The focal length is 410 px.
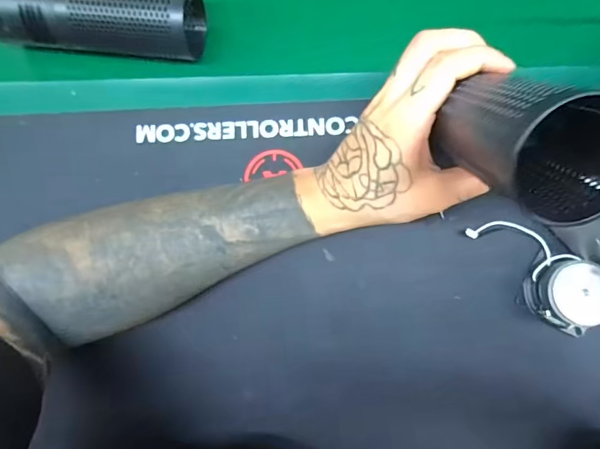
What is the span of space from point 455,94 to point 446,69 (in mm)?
15

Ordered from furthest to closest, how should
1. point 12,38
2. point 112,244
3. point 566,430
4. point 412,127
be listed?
1. point 12,38
2. point 566,430
3. point 112,244
4. point 412,127

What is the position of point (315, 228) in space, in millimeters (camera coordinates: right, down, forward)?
(10, 2, 271)

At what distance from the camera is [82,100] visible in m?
0.35

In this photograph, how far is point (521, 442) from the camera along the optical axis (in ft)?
1.01

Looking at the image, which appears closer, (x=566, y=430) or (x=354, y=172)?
(x=354, y=172)

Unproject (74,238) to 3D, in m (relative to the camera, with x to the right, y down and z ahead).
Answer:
(-0.140, 0.008, 0.258)

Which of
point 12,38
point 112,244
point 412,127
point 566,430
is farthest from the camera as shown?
point 12,38

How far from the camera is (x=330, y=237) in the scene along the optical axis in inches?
12.51

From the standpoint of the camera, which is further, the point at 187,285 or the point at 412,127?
the point at 187,285

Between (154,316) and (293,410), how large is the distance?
4.84 inches

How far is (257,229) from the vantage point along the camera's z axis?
26.6 centimetres

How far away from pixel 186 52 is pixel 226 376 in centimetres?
24.9

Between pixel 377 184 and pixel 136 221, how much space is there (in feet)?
0.51

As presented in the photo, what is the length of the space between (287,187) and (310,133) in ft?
0.24

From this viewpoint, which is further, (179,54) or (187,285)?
(179,54)

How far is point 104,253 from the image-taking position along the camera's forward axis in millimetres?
254

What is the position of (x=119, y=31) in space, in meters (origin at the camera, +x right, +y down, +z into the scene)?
(-0.139, -0.150, 0.314)

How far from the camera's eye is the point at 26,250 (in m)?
0.25

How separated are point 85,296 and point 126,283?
2.4 cm

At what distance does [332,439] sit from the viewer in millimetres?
313

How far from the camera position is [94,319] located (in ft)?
0.87

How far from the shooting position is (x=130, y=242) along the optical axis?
10.19 inches
